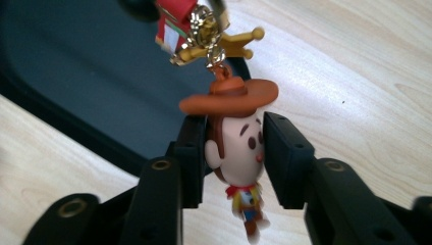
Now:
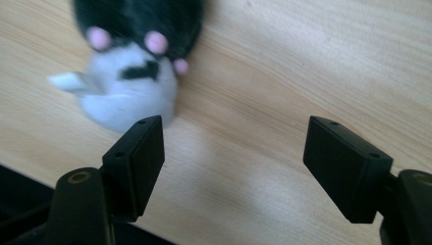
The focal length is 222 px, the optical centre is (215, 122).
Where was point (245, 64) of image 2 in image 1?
out of view
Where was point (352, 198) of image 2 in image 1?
on the gripper
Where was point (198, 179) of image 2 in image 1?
out of view
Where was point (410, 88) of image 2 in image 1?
out of view
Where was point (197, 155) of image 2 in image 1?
out of view
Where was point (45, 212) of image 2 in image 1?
on the gripper
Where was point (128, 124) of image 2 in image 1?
out of view
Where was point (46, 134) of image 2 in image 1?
out of view
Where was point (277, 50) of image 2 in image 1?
out of view
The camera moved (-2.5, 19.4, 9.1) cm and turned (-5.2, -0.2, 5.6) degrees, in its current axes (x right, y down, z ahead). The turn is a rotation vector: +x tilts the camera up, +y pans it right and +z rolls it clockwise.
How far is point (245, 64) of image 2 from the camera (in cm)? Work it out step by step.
Same point in image 1: out of view, so can't triangulate
Estimated depth ≈ 15.3 cm
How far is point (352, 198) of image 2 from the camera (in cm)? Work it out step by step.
Same point in image 1: it moves with the camera, so can't triangulate
Estimated depth ≈ 7.1 cm
